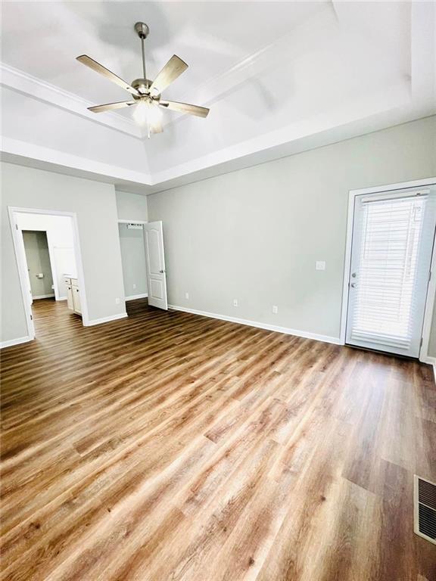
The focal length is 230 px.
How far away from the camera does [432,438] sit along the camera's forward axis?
6.00 feet

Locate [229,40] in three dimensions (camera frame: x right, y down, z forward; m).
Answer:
(0.12, -2.55, 2.37)

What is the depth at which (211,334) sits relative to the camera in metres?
4.13

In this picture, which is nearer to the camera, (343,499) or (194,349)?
(343,499)

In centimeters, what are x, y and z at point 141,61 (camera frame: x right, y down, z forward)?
(-87, -259, 264)

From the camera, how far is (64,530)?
1.27 meters

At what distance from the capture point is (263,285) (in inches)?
167

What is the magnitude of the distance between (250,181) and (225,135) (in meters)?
0.84

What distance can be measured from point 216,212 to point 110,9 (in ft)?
9.62

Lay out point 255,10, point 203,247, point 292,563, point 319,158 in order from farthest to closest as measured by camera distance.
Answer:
1. point 203,247
2. point 319,158
3. point 255,10
4. point 292,563

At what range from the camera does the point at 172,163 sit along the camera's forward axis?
454 cm

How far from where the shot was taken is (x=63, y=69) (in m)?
2.68

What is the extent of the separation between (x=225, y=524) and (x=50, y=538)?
0.93 metres

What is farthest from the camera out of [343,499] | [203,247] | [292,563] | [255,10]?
[203,247]

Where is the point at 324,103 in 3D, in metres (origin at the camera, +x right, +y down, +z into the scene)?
(1.27, -2.23, 2.77)

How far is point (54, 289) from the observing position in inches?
287

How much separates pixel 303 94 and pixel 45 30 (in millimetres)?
2720

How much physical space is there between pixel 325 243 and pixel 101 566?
3796 millimetres

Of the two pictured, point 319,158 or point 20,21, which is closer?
point 20,21

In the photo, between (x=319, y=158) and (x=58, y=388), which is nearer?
(x=58, y=388)

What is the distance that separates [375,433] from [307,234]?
267 centimetres

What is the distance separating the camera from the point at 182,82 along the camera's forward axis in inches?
114

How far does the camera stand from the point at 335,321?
354cm
